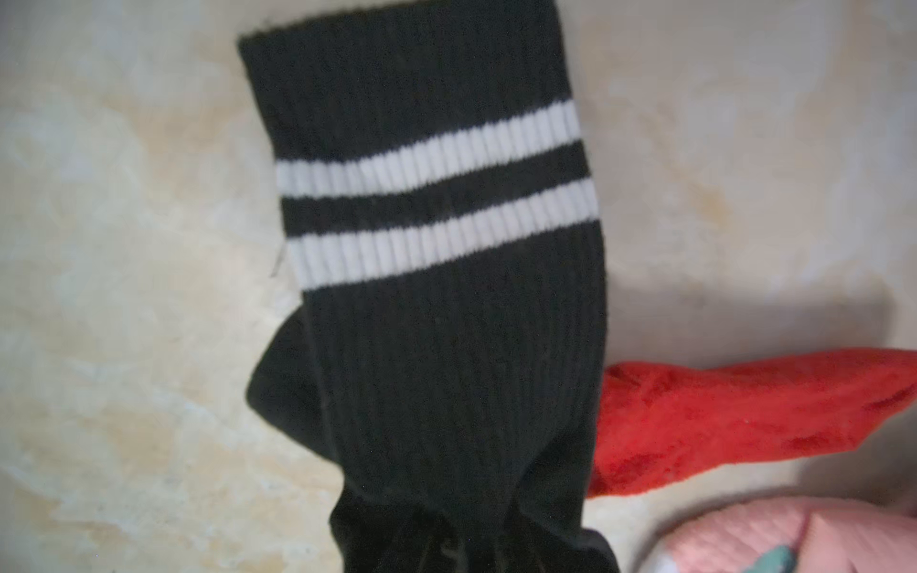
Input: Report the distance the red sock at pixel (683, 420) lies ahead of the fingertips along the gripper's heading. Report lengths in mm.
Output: 23 mm
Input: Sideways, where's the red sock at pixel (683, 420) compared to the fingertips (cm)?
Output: right: 7.7 cm
